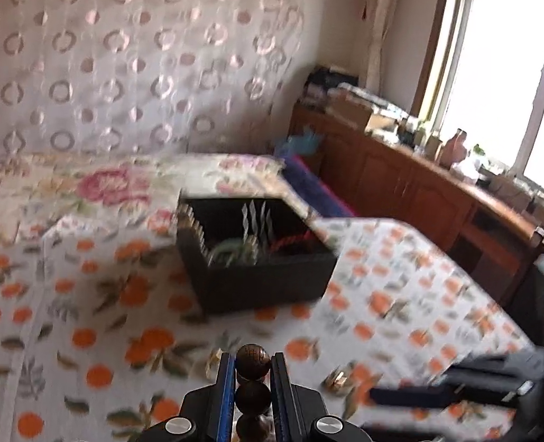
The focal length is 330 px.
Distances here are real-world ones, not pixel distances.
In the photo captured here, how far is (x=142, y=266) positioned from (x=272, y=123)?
84.71 inches

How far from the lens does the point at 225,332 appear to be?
0.26m

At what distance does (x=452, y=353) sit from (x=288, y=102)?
2.27 meters

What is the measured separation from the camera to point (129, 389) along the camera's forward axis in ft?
0.63

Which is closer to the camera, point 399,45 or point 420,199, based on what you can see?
point 420,199

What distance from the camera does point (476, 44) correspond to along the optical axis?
1.56 m

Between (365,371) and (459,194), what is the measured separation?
1.32m

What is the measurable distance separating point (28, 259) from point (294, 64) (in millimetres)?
2267

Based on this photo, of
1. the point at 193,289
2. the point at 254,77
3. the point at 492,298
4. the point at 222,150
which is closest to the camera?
the point at 193,289

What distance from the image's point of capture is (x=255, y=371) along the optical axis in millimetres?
108

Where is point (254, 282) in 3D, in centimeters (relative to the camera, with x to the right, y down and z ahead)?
(-1.5, 5.2, 27.3)

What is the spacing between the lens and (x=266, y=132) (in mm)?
2338

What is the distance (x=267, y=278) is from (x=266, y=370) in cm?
16.9

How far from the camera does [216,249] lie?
31.6cm

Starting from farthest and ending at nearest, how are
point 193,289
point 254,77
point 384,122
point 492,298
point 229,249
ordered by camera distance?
point 254,77 > point 384,122 > point 492,298 > point 229,249 > point 193,289

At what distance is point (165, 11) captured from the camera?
1624mm

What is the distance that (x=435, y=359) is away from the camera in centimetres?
28.5

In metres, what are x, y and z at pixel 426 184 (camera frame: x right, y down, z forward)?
(0.746, -0.204, 1.452)

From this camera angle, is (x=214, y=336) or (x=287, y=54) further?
(x=287, y=54)

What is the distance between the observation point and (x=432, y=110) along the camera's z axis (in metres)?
1.92

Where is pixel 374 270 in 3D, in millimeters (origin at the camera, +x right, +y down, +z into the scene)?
(133, 62, 406)

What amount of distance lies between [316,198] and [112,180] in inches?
31.43

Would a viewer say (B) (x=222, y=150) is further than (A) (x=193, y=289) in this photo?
Yes
